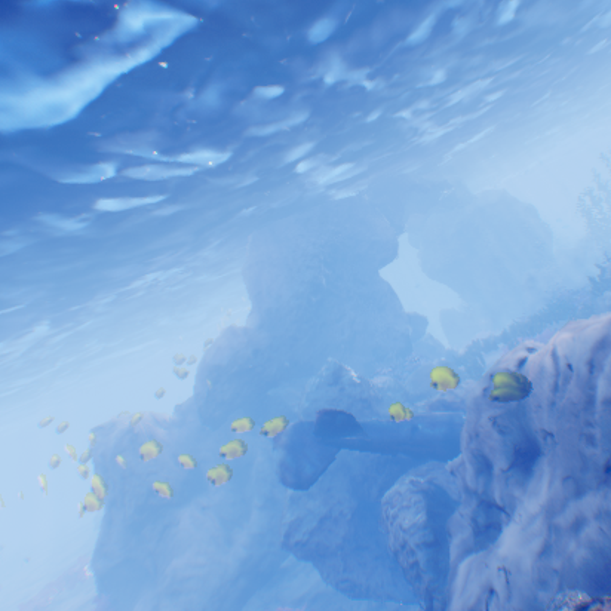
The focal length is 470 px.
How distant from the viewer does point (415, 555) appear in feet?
37.2

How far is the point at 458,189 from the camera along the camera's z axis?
3586 centimetres

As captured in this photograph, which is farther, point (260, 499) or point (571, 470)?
point (260, 499)

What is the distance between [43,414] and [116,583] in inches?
2378

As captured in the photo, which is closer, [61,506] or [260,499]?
[260,499]

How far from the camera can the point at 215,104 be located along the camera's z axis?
12.0m

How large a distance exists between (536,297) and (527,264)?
332 centimetres

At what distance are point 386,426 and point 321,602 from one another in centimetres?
662

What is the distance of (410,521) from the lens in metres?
11.9

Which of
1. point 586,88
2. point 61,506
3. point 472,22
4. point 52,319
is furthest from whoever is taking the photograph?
point 61,506

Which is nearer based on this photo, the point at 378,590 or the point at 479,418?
the point at 479,418

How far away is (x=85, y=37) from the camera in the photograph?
26.9 feet

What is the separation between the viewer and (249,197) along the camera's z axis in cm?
2046

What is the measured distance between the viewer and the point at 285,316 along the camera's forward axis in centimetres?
2416

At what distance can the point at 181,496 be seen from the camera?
2124 centimetres

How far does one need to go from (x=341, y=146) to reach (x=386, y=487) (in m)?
12.7

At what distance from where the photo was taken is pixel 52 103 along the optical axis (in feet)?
31.5

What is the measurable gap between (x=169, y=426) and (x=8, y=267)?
10.7 meters

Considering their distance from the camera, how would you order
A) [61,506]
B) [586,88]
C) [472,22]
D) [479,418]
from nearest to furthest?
[479,418] → [472,22] → [586,88] → [61,506]

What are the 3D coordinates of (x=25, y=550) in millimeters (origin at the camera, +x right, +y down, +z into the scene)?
(-25585, 22387, 52497)

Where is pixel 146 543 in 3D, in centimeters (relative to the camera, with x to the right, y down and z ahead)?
(-590, 895, 2085)

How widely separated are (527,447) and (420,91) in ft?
43.2

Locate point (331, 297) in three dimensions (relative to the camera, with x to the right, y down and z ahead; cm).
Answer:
(155, -56, 2605)
